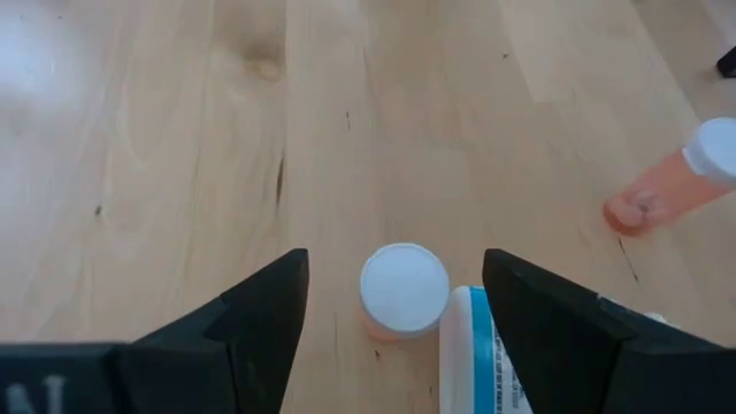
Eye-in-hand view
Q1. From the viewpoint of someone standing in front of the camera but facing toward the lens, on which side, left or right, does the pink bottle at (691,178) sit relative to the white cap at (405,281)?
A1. Left

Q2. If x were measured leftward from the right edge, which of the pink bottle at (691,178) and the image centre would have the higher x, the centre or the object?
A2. The centre

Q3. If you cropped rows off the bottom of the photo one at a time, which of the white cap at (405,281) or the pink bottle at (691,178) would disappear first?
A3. The white cap

